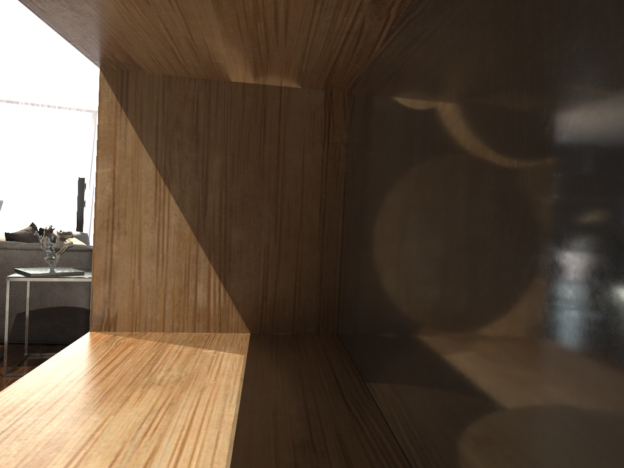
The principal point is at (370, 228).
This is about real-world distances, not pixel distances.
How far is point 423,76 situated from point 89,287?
3934mm

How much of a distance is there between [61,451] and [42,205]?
381 inches

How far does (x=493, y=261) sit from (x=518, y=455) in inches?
2.7

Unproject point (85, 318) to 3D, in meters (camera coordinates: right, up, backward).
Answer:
(-1.96, -0.61, -3.67)

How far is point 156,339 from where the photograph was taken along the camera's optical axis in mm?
562

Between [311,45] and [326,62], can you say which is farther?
[326,62]

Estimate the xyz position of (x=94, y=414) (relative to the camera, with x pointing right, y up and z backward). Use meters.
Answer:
(-0.18, -0.12, -0.36)

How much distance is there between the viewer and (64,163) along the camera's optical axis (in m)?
8.67

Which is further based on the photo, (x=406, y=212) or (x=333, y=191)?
(x=333, y=191)

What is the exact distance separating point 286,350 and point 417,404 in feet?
0.89

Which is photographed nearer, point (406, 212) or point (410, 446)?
point (410, 446)

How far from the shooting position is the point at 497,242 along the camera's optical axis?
0.67 ft

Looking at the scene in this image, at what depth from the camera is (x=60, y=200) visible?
8628 mm

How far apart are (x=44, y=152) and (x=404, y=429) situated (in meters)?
9.80

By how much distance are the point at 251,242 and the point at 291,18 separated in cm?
29

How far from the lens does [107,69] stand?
22.7 inches

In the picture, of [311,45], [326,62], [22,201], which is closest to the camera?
[311,45]

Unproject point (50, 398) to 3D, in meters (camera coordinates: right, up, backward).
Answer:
(-0.23, -0.12, -0.38)

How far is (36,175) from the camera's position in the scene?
8503 mm

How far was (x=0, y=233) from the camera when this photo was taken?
8315 millimetres

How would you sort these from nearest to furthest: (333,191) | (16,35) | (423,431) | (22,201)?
(423,431)
(333,191)
(16,35)
(22,201)

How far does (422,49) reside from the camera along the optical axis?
32cm

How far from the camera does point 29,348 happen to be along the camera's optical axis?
359 cm
